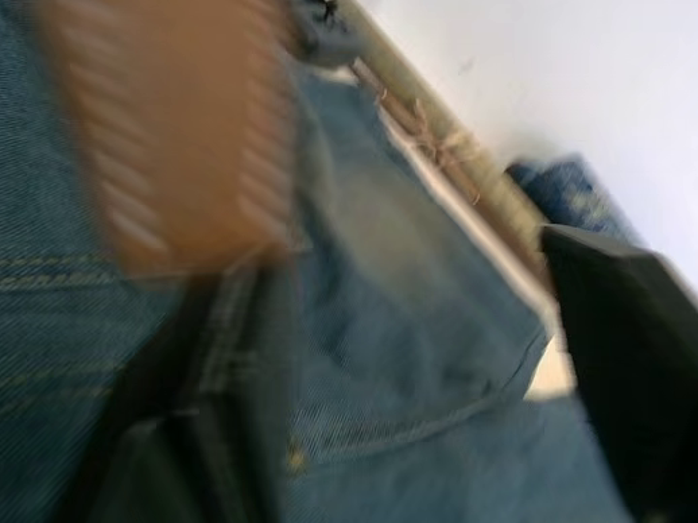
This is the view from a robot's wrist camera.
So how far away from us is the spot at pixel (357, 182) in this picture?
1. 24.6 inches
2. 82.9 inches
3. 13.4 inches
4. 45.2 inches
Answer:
3
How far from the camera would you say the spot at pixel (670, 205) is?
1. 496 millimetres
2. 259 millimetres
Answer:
1
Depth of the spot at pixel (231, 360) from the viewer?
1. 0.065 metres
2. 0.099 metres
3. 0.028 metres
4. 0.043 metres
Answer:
1
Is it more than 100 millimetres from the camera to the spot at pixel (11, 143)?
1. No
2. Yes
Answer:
2
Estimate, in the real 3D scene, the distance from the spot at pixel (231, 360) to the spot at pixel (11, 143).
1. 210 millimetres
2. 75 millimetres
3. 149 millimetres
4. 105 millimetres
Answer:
3
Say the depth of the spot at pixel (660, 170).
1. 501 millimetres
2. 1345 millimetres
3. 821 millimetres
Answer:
1
